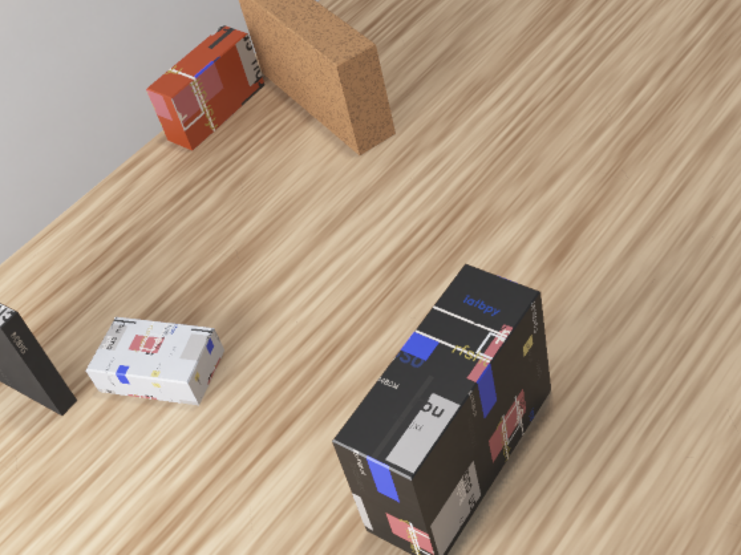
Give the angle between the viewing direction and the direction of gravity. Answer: 42°
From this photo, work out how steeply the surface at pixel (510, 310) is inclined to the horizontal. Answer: 0°
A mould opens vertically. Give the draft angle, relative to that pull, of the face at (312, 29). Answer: 90°
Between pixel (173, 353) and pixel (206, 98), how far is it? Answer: 8.1 inches
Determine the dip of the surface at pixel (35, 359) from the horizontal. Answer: 90°
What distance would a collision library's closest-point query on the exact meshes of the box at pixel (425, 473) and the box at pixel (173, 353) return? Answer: 4.8 inches
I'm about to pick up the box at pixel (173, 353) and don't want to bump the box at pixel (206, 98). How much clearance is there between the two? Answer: 6.1 inches
